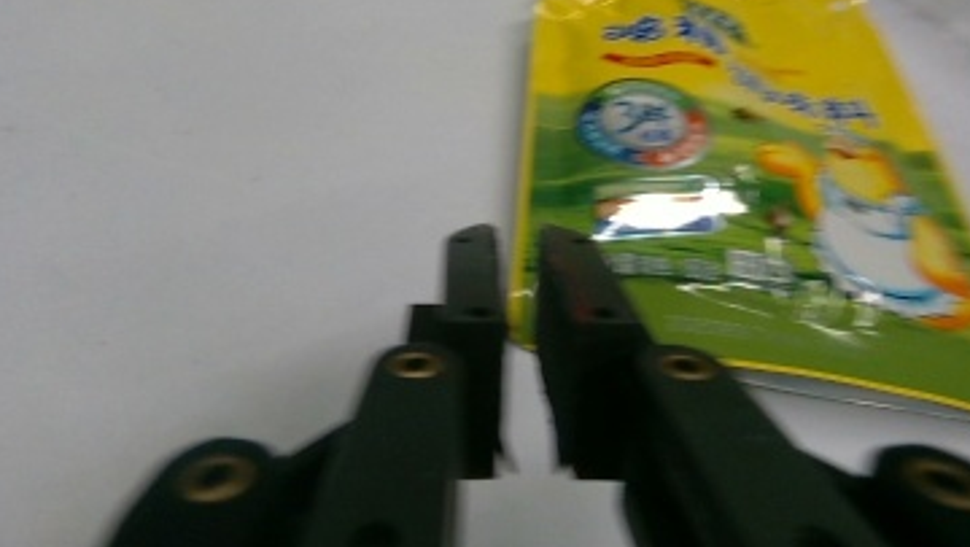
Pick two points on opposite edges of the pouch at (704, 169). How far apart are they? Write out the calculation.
Actual span: about 14.8 cm
Edges: (521, 140), (968, 212)
Apparent span = sqrt((968 - 521)^2 + (212 - 140)^2) = 453 px
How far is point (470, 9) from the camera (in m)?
0.256
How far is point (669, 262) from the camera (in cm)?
15.7
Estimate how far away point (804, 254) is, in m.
0.162
